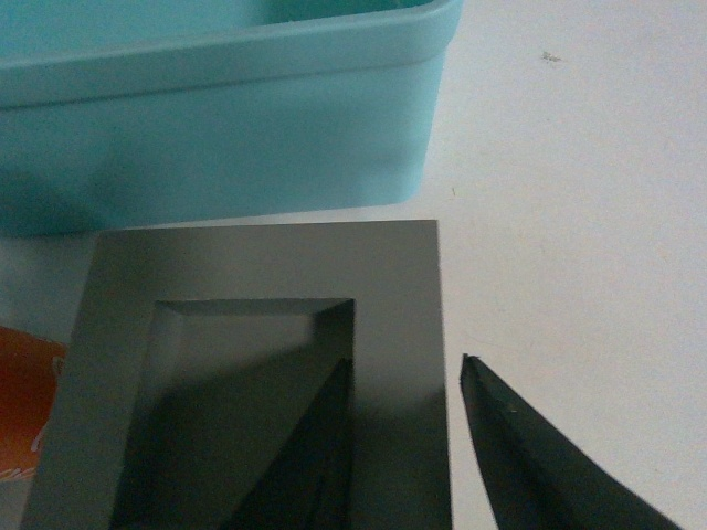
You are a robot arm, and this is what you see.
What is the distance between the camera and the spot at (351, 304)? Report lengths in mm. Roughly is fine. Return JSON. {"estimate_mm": 103}
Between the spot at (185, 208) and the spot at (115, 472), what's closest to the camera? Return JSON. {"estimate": "spot at (115, 472)"}
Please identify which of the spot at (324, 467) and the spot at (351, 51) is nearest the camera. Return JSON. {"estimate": "spot at (324, 467)"}
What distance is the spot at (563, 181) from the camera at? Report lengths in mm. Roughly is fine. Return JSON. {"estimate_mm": 197}
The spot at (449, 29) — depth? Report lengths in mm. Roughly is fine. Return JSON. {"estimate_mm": 113}
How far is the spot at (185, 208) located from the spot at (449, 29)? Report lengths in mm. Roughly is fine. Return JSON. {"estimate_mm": 135}
